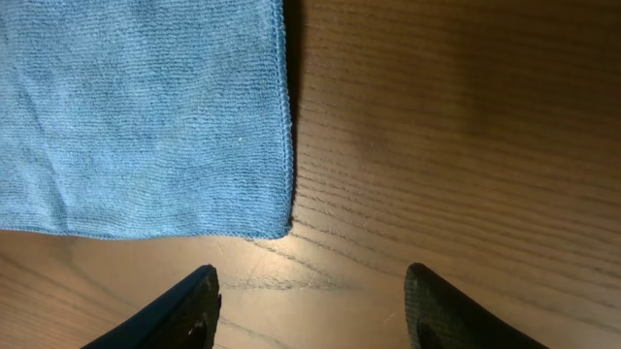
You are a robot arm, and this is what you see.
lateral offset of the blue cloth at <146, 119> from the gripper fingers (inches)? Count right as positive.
-3.3
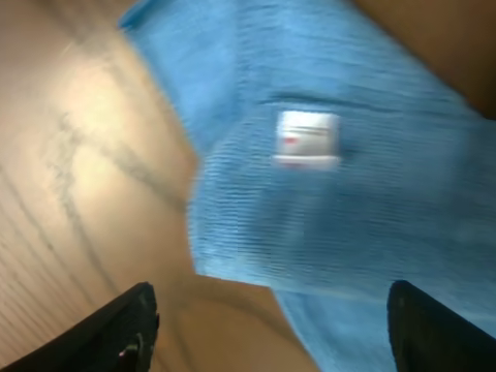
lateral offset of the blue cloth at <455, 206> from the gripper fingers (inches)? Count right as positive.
3.1
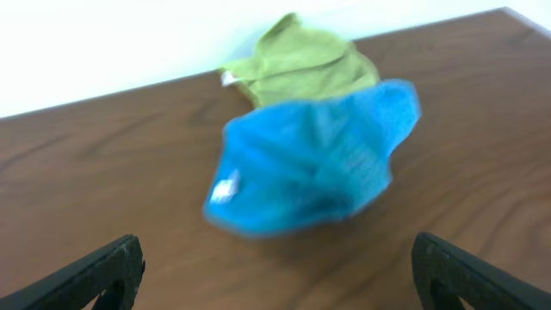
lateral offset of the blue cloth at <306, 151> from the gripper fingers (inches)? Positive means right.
1.2
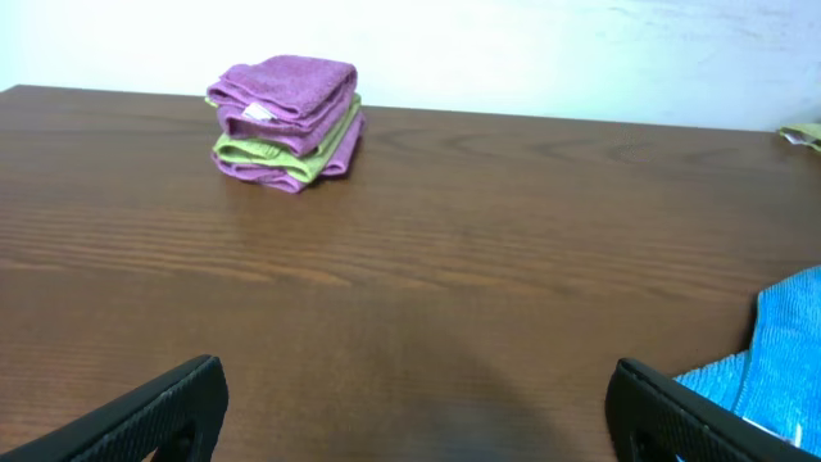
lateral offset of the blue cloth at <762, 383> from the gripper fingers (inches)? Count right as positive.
8.5
